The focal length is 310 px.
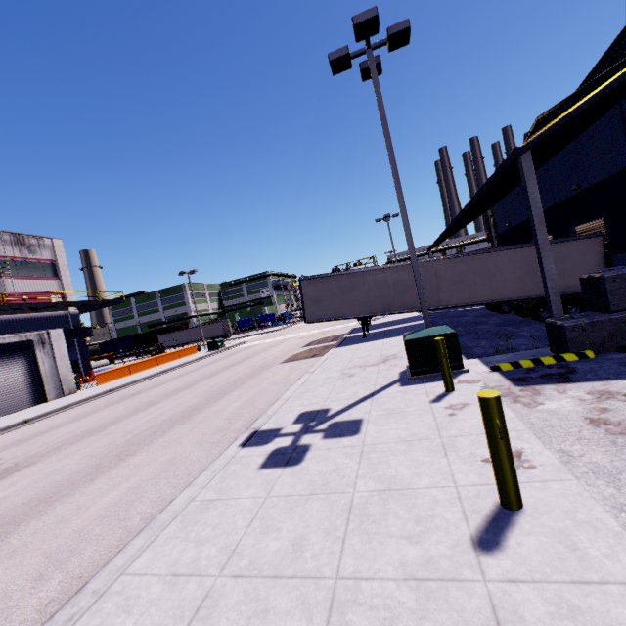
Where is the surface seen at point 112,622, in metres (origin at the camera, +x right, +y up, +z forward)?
(-1.87, -2.89, 2.93)

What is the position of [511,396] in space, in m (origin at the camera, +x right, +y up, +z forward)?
(3.96, -1.67, 6.25)

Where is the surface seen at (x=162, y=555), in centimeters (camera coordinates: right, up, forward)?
(-177, -285, 369)

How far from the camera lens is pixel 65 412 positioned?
679 inches

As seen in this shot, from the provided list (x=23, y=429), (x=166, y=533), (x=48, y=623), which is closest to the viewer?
(x=48, y=623)

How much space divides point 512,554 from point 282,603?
205cm

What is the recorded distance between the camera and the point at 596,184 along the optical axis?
1480cm

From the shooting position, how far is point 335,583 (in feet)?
9.25

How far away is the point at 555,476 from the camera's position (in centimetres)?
354

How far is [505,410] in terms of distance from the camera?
17.7 ft

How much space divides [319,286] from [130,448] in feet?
41.1

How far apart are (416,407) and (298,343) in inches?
759

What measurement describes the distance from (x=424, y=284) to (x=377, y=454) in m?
13.8

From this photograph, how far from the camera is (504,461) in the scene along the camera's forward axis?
3.17 metres

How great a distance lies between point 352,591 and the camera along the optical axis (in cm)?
271

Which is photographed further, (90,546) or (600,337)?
(600,337)

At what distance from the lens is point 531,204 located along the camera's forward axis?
28.2ft

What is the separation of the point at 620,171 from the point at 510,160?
8.63 metres

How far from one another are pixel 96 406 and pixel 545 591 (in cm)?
1997

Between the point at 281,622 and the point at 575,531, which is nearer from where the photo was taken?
the point at 281,622

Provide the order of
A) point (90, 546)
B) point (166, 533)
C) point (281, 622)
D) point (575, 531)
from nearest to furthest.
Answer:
1. point (281, 622)
2. point (575, 531)
3. point (166, 533)
4. point (90, 546)

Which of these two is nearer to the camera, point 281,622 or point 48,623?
point 281,622

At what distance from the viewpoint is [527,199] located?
8703mm
